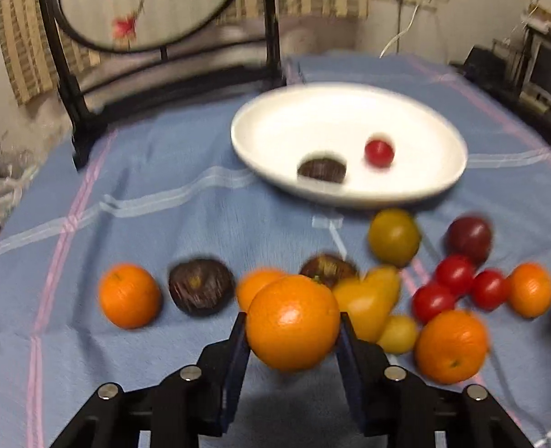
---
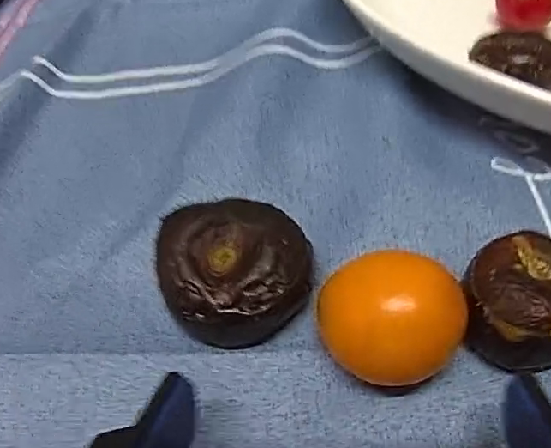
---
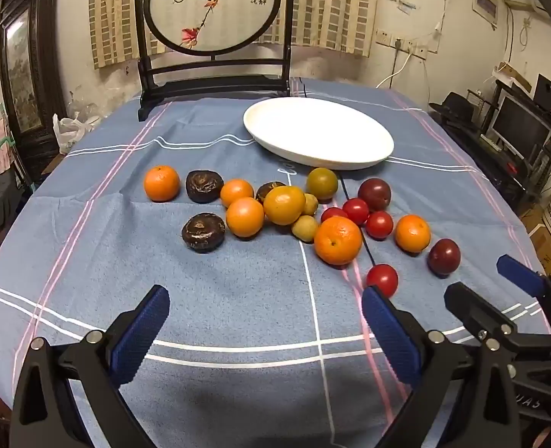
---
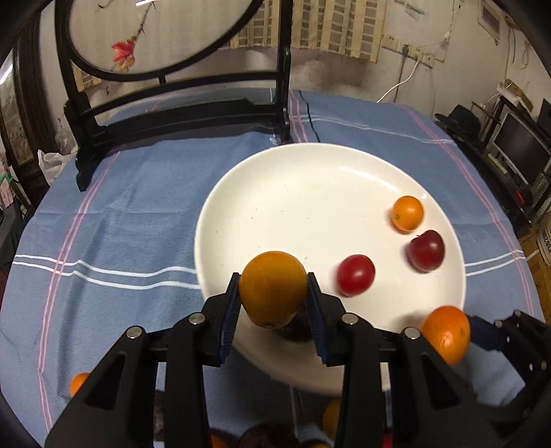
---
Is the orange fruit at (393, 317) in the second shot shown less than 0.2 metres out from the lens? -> yes
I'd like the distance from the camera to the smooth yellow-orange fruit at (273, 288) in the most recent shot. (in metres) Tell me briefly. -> Looks like 0.094 metres.
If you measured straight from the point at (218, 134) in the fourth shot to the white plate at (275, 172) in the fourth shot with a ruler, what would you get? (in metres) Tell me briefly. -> Around 0.155 metres, point to point.
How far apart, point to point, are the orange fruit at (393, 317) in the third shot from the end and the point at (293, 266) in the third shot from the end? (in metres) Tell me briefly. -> approx 0.034 metres
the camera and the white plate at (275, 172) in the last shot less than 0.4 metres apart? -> yes
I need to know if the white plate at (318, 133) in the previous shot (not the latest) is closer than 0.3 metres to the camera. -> no
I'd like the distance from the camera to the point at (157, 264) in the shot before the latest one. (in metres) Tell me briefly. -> Looks like 0.203 metres.
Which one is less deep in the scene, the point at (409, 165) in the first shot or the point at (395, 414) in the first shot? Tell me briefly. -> The point at (395, 414) in the first shot, it seems.
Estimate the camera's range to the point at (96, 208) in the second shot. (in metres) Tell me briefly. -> The camera is 0.186 metres from the point at (96, 208) in the second shot.
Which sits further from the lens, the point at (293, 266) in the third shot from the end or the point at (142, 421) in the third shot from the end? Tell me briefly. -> The point at (293, 266) in the third shot from the end lies farther out.
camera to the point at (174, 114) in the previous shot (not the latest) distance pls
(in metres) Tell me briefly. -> About 0.438 metres.
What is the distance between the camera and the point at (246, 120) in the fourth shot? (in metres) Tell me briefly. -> Depth: 0.282 metres.
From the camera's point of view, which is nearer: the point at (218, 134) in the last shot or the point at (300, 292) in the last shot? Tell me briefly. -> The nearer one is the point at (300, 292) in the last shot.
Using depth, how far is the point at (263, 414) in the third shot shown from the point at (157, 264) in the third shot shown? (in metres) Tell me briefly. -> roughly 0.162 metres
